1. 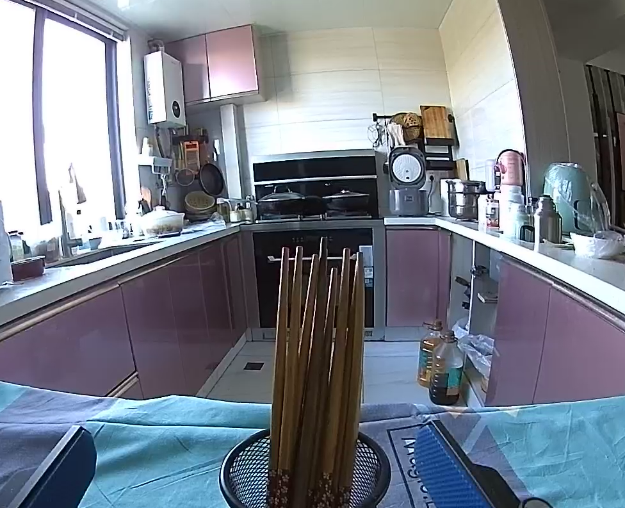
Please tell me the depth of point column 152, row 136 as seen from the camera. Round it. about 2.4m
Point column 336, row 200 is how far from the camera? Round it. about 2.5m
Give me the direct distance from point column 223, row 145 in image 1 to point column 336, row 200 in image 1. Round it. about 1.0m
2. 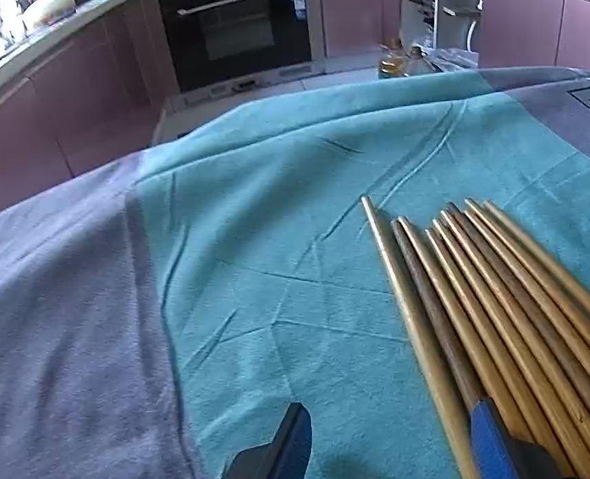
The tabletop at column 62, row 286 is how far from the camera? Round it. about 0.2m
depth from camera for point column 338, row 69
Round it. about 2.3m
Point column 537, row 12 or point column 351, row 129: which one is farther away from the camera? point column 537, row 12
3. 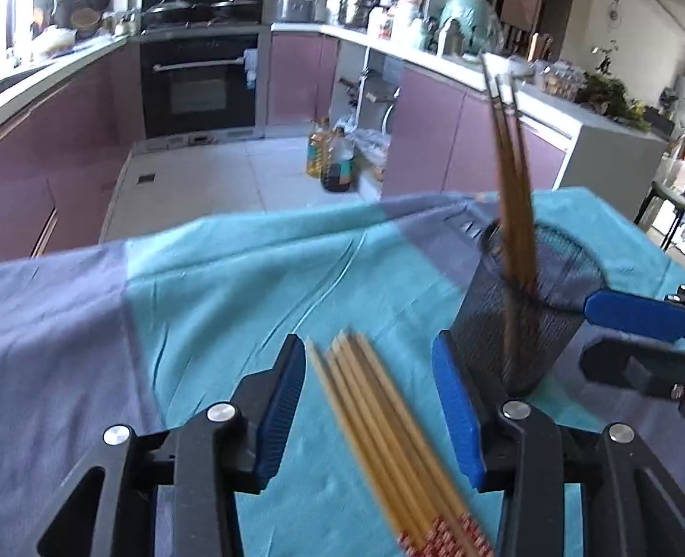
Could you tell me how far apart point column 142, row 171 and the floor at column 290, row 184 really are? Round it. about 0.9m
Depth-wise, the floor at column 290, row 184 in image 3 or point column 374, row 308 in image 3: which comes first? point column 374, row 308 in image 3
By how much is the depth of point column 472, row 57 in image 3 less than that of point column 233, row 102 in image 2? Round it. 1.0m
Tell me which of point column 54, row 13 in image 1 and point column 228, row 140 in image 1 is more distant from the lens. point column 228, row 140 in image 1
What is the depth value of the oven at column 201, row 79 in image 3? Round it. about 1.9m
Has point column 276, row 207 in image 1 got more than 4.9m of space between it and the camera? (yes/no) no
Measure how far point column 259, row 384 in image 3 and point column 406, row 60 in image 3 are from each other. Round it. about 1.4m
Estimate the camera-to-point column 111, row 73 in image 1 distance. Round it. about 2.1m
